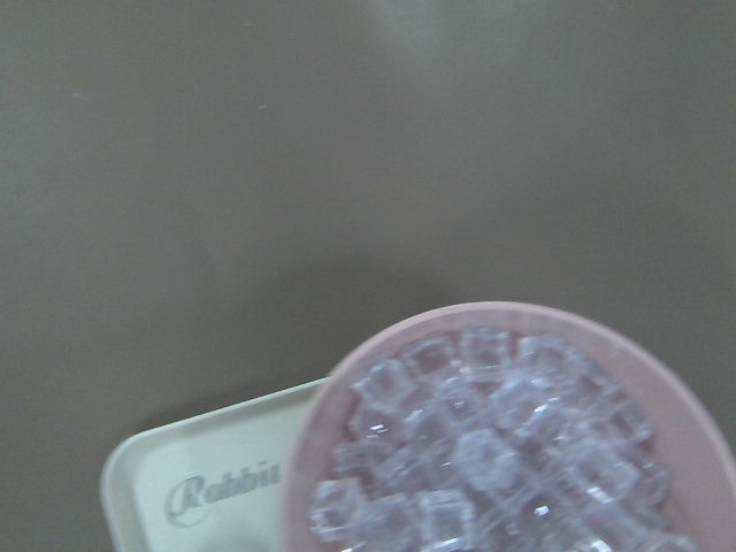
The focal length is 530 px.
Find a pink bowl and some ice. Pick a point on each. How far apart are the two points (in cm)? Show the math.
Pink bowl: pixel (688, 443), depth ≈ 26.0 cm
Ice: pixel (395, 380), depth ≈ 26.4 cm
Difference across the image ≈ 14.6 cm
Depth difference = 26.4 - 26.0 = 0.4 cm
Total distance = √(difference across the image² + depth difference²) = √(14.6² + 0.4²) = 14.6 cm
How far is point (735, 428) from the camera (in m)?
0.314
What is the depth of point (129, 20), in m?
0.345
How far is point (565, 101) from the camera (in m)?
0.336
